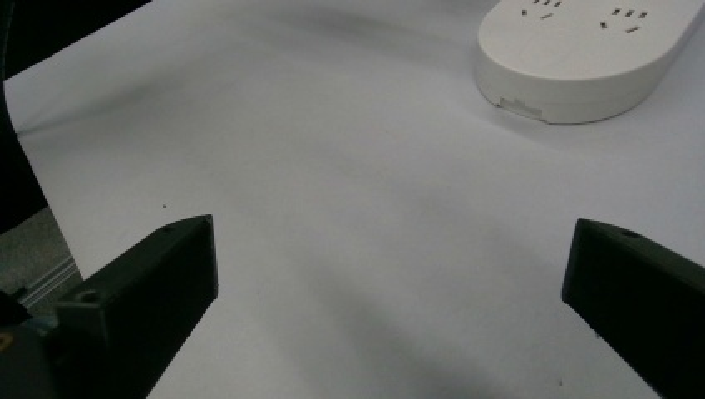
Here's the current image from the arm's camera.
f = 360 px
### Would the surface at <662, 201> be farther from the viewpoint than the surface at <290, 197>? Yes or no?
No

### Would the surface at <122, 241> be farther from the viewpoint than the surface at <353, 339>? Yes or no?
Yes

### Would the surface at <522, 250> be farther from the viewpoint than the surface at <182, 95>? Yes or no?
No

### how far away is the surface at <539, 240> from the camera in this shot
Reply in plain English.
About 16.4 cm from the camera.

